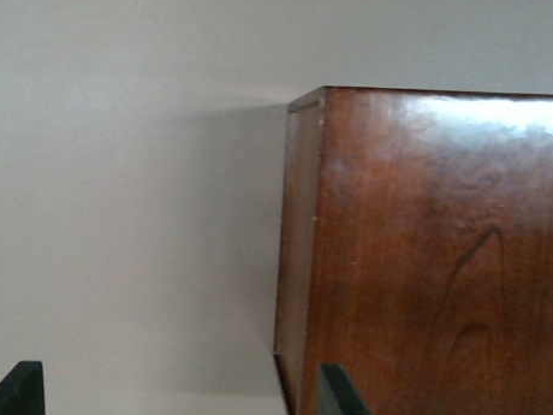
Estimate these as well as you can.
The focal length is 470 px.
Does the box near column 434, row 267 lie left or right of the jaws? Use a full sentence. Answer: To line up with the box near column 434, row 267, the gripper must shift right.
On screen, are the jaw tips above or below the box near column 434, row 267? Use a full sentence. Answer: In the frame, the jaw tips are below the box near column 434, row 267.
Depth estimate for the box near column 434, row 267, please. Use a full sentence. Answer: The distance between the camera and the box near column 434, row 267 comes out to 40.9 centimeters.
